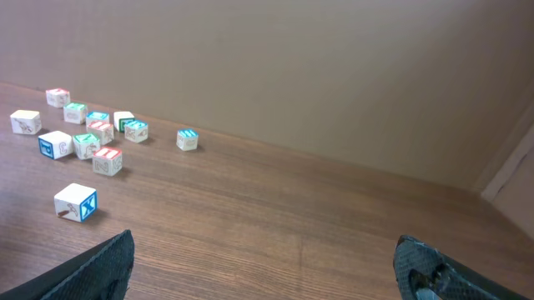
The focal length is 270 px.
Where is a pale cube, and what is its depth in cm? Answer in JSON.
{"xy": [77, 199], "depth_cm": 30.4}
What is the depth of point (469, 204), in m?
0.60
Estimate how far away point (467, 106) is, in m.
0.59
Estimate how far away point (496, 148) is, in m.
0.62
